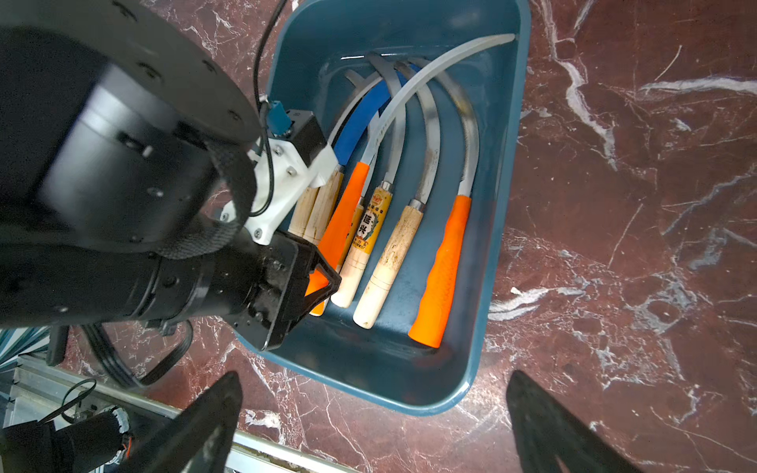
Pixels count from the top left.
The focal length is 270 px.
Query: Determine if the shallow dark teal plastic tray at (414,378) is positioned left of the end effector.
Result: No
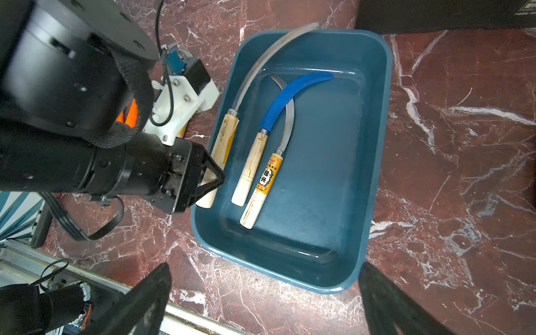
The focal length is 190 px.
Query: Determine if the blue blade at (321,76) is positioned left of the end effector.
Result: No
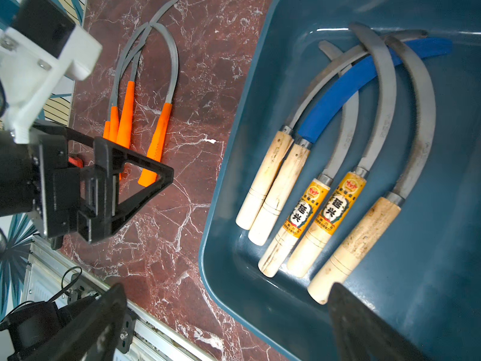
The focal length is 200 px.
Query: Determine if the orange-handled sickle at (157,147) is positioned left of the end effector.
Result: Yes
